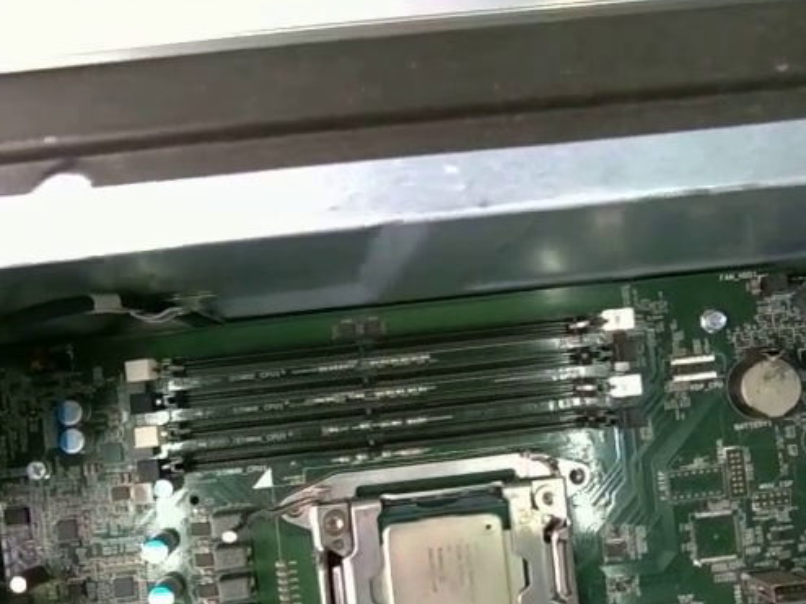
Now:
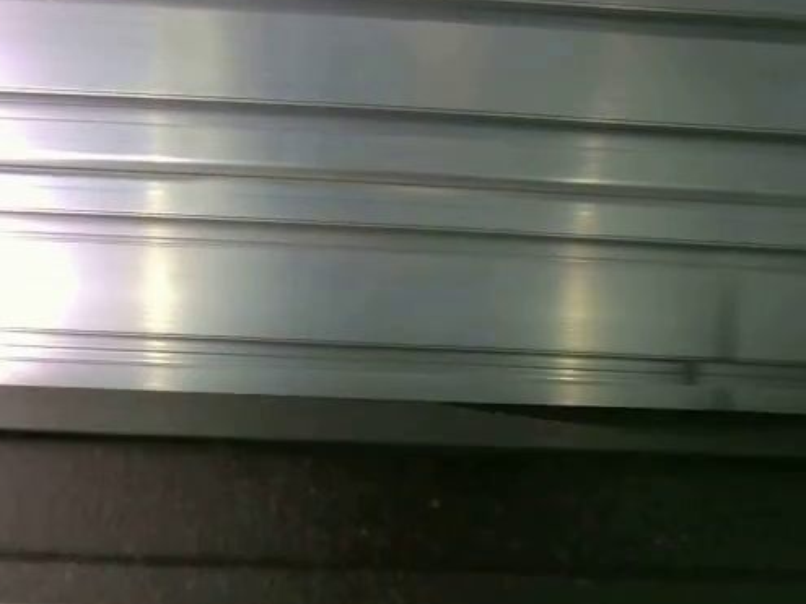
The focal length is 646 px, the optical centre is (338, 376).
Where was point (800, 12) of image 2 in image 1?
out of view
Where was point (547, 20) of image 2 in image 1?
out of view
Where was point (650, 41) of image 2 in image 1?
out of view
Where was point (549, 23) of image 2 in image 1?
out of view
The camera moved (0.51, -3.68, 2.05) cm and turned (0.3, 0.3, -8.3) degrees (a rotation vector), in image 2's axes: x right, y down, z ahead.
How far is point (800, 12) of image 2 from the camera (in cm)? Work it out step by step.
In image 1: out of view, so can't triangulate
Depth by eye: about 21.3 cm
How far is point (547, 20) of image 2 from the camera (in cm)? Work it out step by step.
In image 1: out of view, so can't triangulate
Depth by eye: about 21.8 cm
